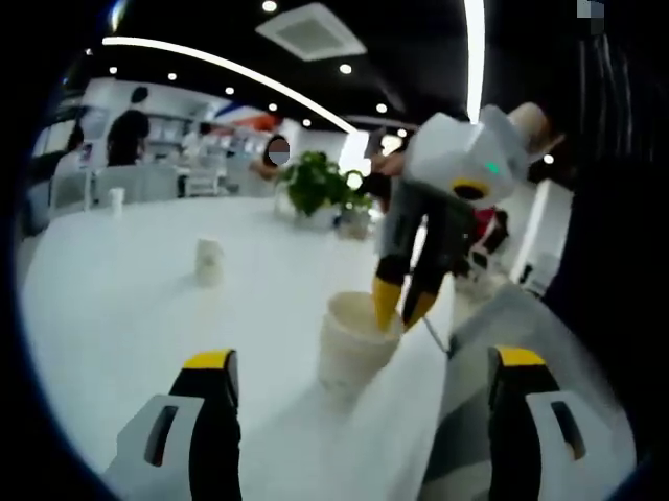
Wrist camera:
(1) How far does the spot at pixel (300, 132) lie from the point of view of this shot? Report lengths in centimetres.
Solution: Looks like 549.9 centimetres.
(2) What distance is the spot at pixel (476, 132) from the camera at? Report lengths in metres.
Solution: Close to 0.111 metres.
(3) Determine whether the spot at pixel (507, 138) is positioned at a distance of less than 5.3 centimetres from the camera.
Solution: no
